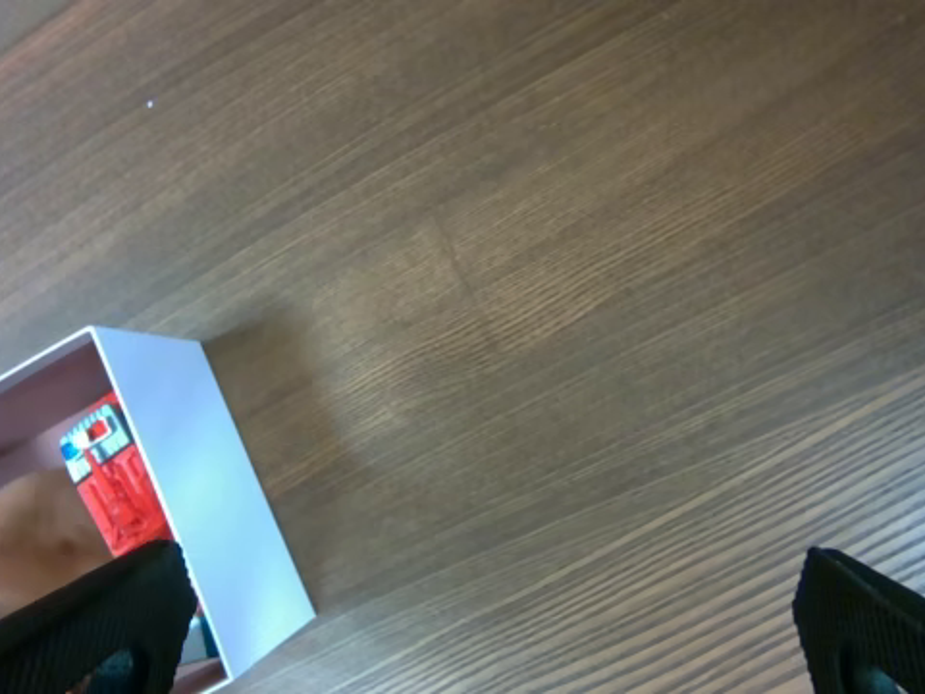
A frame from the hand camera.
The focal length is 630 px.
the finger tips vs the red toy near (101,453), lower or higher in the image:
lower
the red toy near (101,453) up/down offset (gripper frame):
down: 12.1 cm
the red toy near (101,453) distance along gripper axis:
20.7 cm
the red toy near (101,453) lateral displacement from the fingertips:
left: 21.2 cm
